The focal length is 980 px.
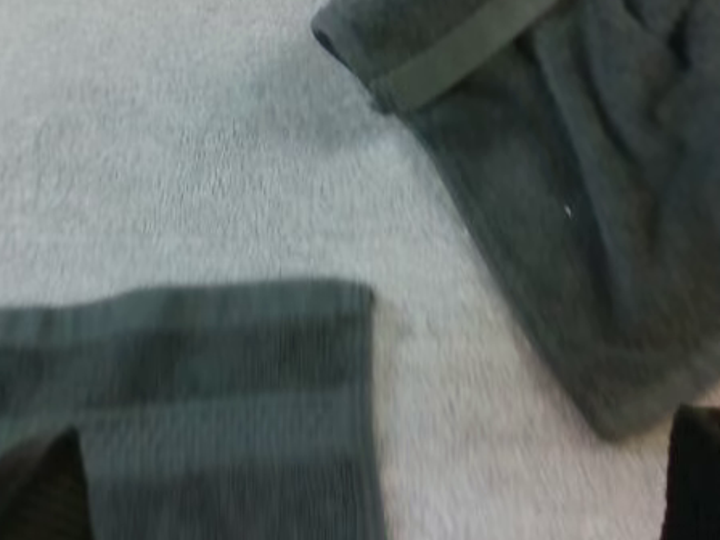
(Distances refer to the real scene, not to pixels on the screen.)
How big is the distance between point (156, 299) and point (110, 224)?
0.04m

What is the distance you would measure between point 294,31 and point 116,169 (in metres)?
0.10

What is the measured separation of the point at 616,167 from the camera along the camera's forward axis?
1.196ft

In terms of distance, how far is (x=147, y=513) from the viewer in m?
0.36

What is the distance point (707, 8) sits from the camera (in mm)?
354

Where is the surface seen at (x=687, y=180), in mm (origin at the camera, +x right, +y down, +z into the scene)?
(115, -31, 353)

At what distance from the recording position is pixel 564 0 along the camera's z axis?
38.0 cm

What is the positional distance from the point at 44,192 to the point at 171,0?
0.10 metres

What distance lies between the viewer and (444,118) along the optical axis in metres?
0.39

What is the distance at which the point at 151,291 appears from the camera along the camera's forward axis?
39.4 cm

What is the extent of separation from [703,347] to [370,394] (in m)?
0.12

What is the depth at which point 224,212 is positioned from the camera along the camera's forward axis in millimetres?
399

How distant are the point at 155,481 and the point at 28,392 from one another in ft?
0.22

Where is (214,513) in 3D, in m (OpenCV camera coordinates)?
(-0.054, 0.090, 0.361)

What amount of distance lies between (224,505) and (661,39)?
0.768 feet

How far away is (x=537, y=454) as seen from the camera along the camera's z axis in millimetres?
351

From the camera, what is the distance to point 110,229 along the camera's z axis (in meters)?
0.41

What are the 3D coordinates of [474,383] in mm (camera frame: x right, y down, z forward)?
(42, 42, 362)
